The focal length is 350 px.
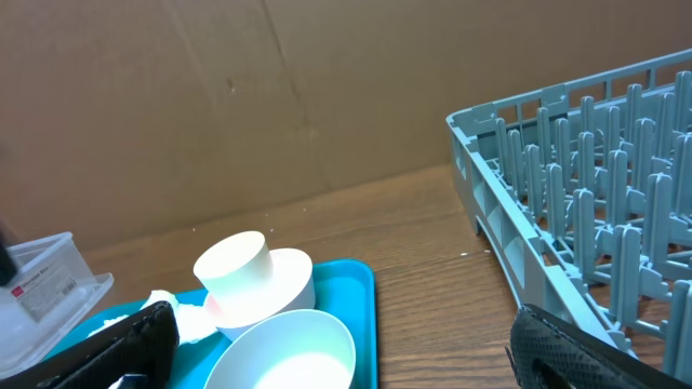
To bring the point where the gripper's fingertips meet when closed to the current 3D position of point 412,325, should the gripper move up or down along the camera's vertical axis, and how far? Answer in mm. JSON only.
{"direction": "down", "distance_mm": 88}

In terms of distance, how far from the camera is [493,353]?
27.4cm

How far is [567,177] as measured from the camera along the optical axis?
16.40 inches

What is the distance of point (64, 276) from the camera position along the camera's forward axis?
1.704ft

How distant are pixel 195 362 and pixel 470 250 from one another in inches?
12.55

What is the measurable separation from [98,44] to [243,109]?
0.823 ft

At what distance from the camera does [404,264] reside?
406 millimetres

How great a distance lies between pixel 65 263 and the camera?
1.724 ft

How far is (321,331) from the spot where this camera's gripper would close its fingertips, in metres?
0.227

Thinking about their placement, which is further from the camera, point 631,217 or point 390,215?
point 390,215

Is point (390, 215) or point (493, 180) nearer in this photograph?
point (493, 180)

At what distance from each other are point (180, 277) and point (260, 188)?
0.684 ft

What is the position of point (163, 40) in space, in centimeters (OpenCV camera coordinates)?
(-28.5, -24.3, 55.4)

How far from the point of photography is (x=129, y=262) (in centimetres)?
65.3

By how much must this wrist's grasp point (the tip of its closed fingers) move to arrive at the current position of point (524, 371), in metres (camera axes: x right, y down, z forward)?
(0.047, 0.011, -0.006)

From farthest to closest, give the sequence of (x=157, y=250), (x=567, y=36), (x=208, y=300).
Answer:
(x=157, y=250) → (x=567, y=36) → (x=208, y=300)

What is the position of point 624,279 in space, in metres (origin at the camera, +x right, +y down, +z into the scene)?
(0.190, 0.058, 0.235)

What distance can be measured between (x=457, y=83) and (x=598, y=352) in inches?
21.35

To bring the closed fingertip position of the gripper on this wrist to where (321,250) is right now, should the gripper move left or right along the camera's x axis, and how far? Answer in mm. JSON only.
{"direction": "left", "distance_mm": 29}

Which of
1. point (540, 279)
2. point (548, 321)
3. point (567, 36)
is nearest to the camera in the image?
point (548, 321)

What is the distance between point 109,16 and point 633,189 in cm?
73.9

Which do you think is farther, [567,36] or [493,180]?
[567,36]

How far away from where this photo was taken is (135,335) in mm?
77

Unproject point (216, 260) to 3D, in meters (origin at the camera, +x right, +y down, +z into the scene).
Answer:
(-0.126, 0.068, 0.349)

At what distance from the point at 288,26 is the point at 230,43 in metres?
0.096

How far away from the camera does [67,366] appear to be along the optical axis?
0.199 ft

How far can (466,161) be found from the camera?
0.403 m
